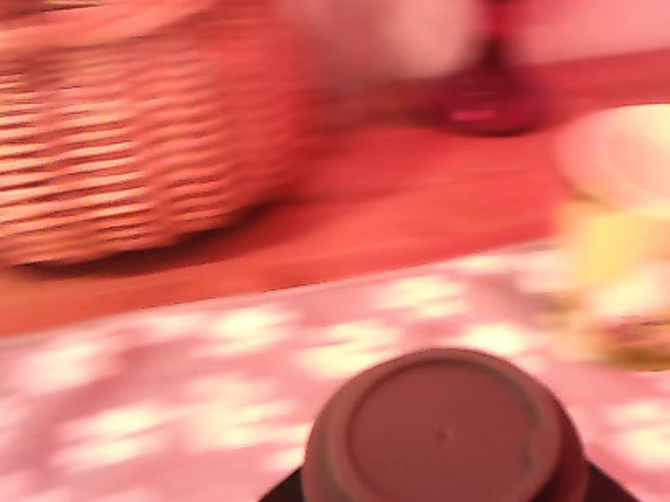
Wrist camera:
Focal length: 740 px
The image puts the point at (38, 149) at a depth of 11.9 inches.
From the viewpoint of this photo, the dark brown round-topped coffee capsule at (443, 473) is 3.3 inches away.
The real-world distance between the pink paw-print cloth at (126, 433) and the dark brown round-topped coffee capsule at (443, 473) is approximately 8.5 inches.
